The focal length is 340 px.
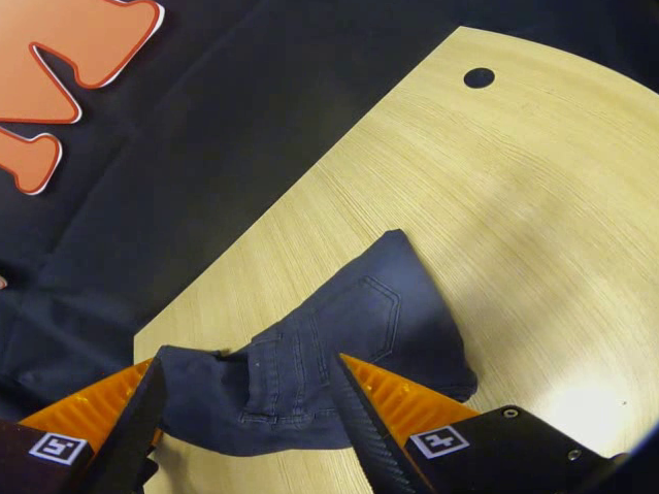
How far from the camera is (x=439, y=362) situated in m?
0.261

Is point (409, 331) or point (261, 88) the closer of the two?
point (409, 331)

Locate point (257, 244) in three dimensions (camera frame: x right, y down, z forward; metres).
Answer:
(-0.127, -0.004, 0.574)

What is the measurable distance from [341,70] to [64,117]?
0.416 meters

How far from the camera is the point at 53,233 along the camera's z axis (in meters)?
0.400

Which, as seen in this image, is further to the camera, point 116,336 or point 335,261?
point 116,336

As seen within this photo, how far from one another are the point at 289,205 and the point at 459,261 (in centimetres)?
32.5

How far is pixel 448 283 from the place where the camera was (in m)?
0.340

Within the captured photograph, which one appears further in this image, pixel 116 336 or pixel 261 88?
pixel 116 336

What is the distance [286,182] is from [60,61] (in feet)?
1.400

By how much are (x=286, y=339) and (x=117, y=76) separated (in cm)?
43.4

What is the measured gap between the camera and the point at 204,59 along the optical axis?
0.338 meters

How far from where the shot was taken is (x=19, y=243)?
14.79 inches

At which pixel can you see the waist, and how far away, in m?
(298, 362), 0.362 m

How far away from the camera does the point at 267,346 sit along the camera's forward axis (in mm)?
402

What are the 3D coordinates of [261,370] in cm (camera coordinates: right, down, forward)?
(-7.6, 17.8, 38.4)

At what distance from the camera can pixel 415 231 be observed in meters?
0.394

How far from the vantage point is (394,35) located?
1.449ft
